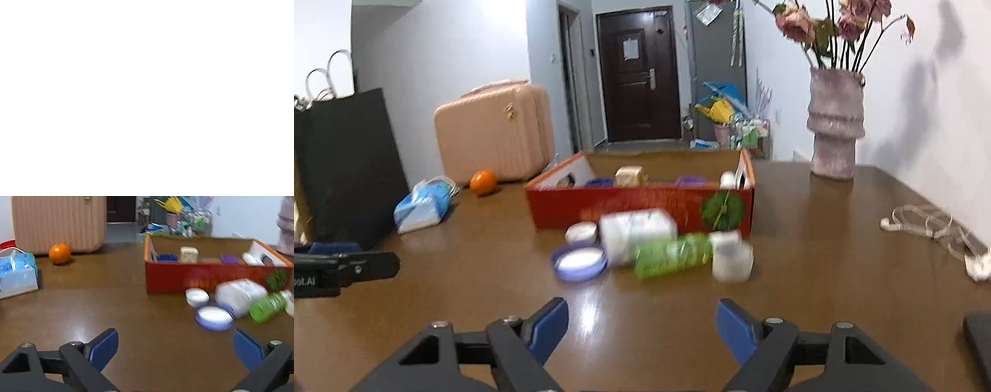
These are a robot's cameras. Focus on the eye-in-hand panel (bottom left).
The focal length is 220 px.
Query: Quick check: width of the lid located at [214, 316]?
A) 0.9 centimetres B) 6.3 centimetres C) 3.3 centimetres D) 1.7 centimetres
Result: B) 6.3 centimetres
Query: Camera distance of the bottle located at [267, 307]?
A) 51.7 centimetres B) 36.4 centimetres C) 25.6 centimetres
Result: B) 36.4 centimetres
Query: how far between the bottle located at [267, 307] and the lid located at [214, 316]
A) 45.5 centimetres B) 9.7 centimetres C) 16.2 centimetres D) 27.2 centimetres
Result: B) 9.7 centimetres
